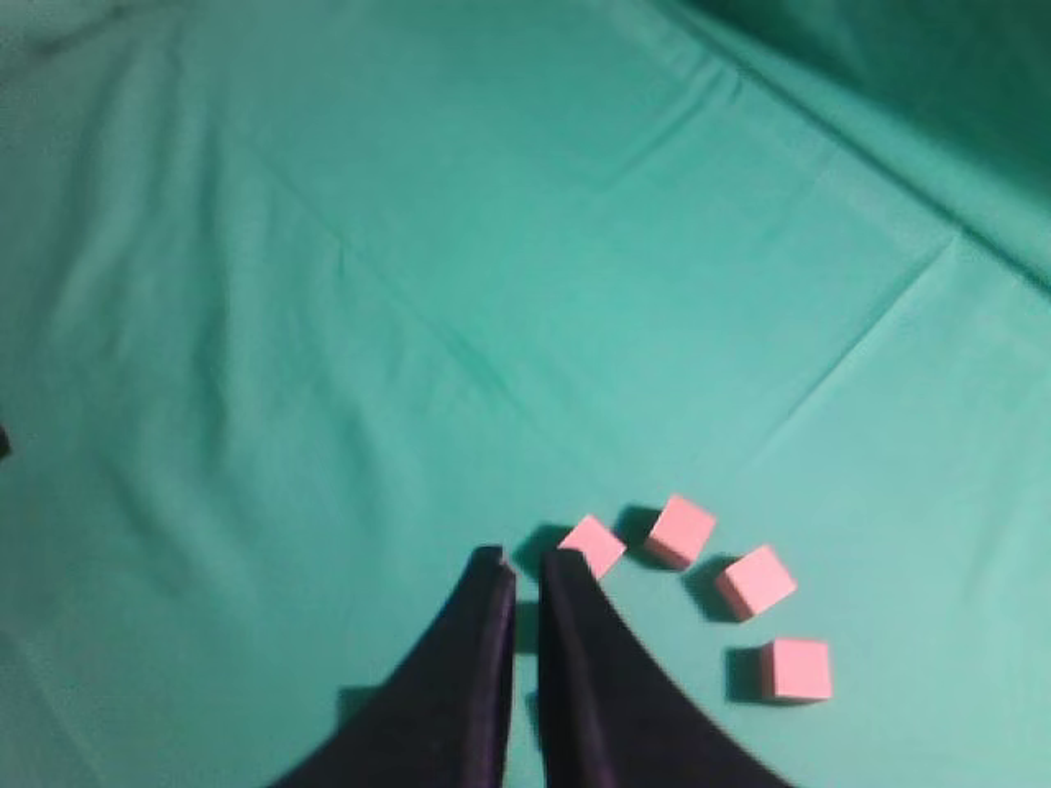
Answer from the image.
> check: width of the pink cube at [757, 581] < 6cm?
yes
> Estimate depth: the sharp-edged matte cube at [600, 549]. [cm]
48.2cm
> What's the z-distance of the pink cube at [757, 581] from the camera? [cm]
48.3cm
